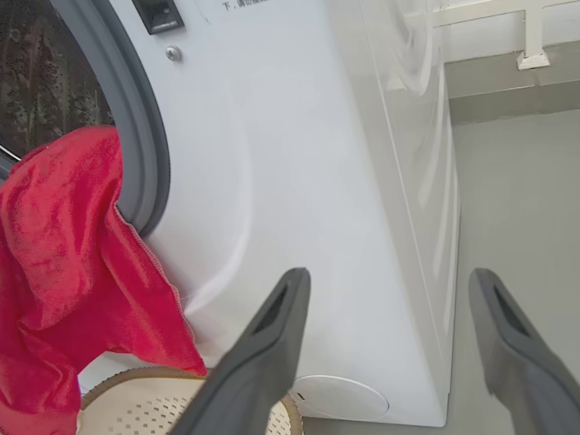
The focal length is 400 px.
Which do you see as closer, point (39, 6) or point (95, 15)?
point (95, 15)

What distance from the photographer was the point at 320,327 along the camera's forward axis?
34.9cm

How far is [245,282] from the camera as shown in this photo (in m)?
0.340

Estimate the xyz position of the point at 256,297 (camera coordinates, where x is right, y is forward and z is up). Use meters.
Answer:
(-0.028, 0.351, -0.069)

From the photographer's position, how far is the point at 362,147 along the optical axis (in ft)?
0.741

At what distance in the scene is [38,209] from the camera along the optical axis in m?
0.389

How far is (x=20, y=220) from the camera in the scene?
0.394 metres

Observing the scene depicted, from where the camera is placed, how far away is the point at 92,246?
1.219 feet

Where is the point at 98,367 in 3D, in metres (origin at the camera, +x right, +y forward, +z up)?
(-0.244, 0.564, -0.196)

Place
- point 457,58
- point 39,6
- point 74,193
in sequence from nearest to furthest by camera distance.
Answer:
1. point 74,193
2. point 39,6
3. point 457,58

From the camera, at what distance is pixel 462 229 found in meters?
0.690

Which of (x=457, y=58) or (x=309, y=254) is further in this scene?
(x=457, y=58)

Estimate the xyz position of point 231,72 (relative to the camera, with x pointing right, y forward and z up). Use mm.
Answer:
(-29, 226, 75)

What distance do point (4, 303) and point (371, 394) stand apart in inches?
13.69

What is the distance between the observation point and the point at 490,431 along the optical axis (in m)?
0.409

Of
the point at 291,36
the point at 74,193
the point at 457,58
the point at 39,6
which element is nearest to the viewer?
the point at 291,36

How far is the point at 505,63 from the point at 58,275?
1097 mm

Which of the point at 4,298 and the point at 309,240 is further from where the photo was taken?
the point at 4,298

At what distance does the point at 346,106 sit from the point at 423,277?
7.46 inches

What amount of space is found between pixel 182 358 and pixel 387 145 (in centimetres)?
28.5

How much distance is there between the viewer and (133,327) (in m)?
0.408

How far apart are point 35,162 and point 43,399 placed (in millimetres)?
210

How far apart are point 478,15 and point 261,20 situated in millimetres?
991
